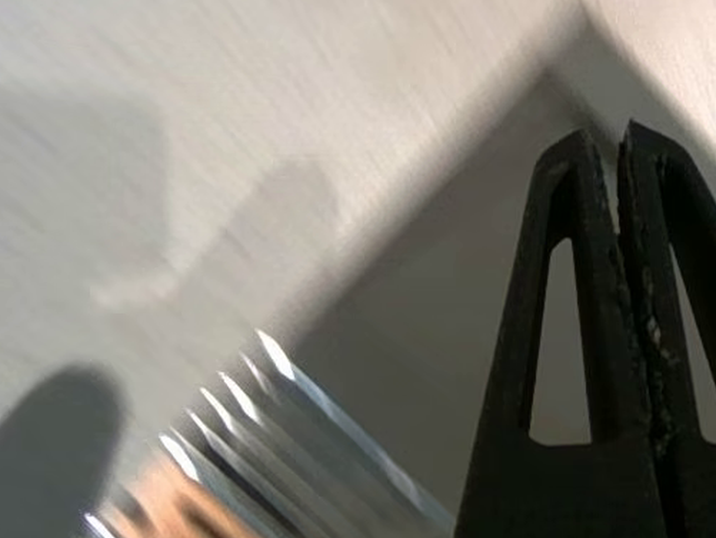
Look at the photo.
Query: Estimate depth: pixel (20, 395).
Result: About 25.1cm.
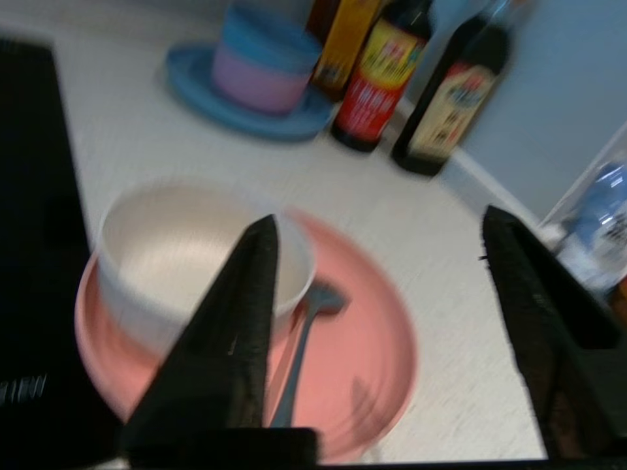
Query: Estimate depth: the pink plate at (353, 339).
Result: About 28.8cm.
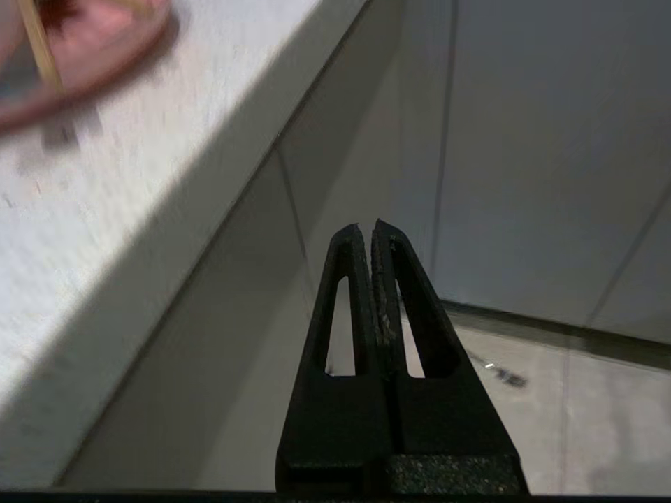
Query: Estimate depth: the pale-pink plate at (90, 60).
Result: About 22.0cm.
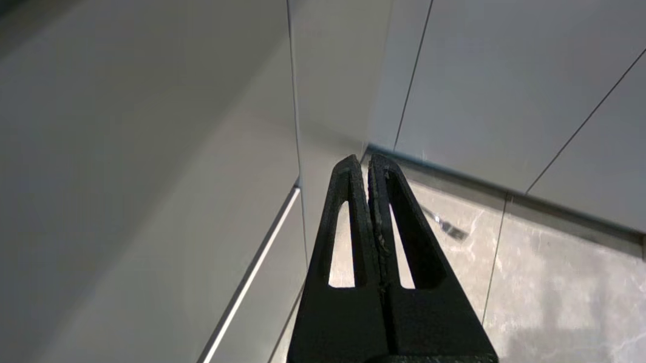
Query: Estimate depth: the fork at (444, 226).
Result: About 97.8cm.
